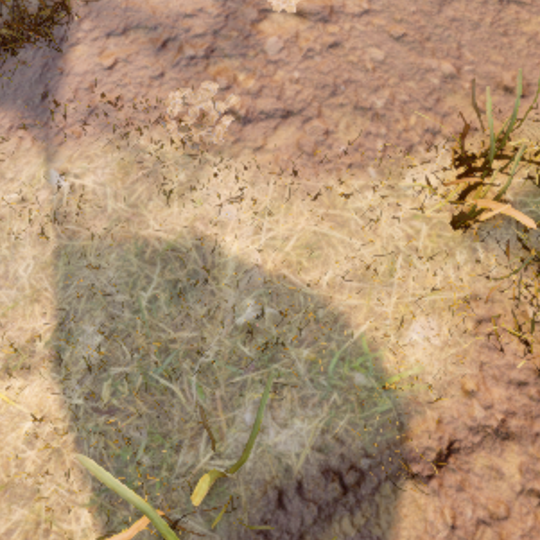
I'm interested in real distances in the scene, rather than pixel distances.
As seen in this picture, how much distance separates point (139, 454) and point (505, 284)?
2953 millimetres

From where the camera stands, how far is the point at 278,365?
4.30 m

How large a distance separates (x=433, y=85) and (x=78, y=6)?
3.70m

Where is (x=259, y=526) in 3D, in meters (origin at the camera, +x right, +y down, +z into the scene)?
(-0.06, 1.45, 3.77)

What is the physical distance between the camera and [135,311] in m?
4.51

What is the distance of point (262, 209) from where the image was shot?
187 inches

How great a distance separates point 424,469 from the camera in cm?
403

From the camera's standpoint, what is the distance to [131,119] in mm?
5092

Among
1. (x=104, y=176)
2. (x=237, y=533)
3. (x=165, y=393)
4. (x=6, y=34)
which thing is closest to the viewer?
(x=237, y=533)

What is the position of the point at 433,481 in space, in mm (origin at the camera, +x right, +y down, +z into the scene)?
(1049, 1299, 4006)

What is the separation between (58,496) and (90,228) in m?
1.87

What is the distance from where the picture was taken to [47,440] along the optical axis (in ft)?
14.0

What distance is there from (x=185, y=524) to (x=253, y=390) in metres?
0.89

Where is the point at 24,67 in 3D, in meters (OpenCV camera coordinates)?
(-2.41, -1.99, 5.39)

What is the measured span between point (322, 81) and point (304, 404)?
2.78 metres

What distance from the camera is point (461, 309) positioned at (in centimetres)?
450

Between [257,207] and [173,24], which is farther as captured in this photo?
[173,24]

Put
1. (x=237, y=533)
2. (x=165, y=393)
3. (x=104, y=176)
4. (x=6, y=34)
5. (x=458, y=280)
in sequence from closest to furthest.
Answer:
1. (x=237, y=533)
2. (x=165, y=393)
3. (x=458, y=280)
4. (x=104, y=176)
5. (x=6, y=34)

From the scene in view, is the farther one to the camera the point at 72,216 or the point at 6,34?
the point at 6,34

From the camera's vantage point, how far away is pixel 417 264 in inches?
182

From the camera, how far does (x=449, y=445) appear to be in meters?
4.09

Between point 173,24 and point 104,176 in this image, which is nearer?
point 104,176

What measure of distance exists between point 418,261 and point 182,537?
251 centimetres
